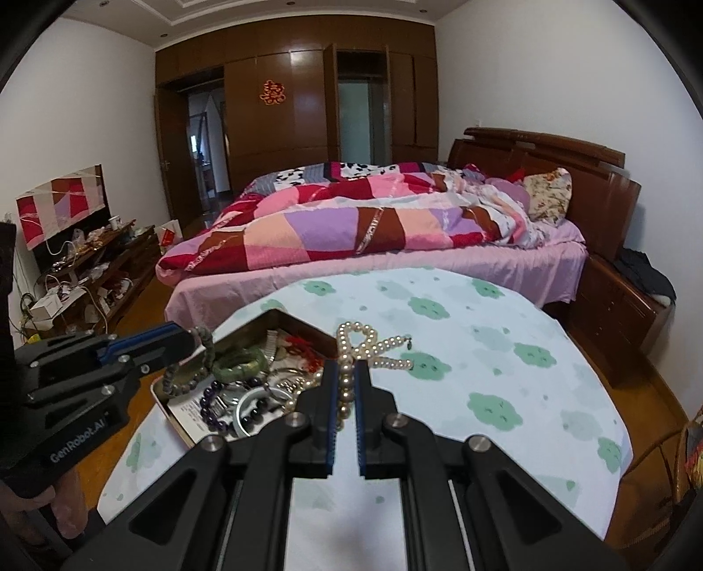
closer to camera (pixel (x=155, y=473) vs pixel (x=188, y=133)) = pixel (x=155, y=473)
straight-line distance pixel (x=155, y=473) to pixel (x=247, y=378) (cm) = 16
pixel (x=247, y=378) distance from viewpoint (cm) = 28
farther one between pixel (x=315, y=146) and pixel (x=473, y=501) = pixel (x=315, y=146)
